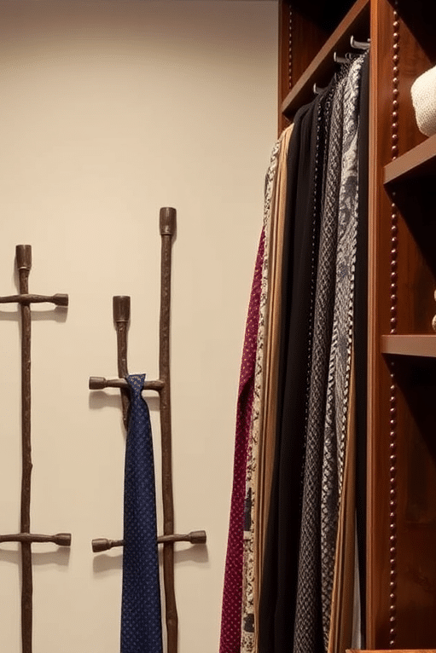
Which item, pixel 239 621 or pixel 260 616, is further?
pixel 239 621

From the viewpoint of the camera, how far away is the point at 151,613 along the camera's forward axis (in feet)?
7.93

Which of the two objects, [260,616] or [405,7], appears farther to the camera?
[260,616]

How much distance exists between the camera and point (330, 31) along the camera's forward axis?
8.54 feet

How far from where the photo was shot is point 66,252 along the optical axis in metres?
2.55

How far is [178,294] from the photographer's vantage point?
258 centimetres

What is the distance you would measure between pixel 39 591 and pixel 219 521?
0.56 metres

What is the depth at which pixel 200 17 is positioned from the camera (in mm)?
2609

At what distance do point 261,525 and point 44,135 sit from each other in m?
1.27

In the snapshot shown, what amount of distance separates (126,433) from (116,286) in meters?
0.42

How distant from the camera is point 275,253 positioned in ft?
6.91

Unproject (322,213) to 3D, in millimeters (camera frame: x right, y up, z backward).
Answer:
(213, 230, -1863)

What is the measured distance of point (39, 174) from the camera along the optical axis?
2552 mm

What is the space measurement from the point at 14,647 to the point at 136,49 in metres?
1.76

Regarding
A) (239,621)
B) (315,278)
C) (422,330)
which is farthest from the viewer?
(239,621)

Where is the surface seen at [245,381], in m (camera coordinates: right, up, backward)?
(0.07, -0.14, -2.34)

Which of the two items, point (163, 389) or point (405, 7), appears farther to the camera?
point (163, 389)

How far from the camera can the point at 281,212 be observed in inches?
81.5

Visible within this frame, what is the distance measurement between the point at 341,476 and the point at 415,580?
217 mm

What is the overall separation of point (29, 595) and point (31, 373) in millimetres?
628

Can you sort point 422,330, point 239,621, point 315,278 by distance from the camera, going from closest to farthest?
point 422,330, point 315,278, point 239,621

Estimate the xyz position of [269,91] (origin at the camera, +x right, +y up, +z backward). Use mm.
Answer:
(144, 673, -2622)

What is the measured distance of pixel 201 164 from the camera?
2597 mm
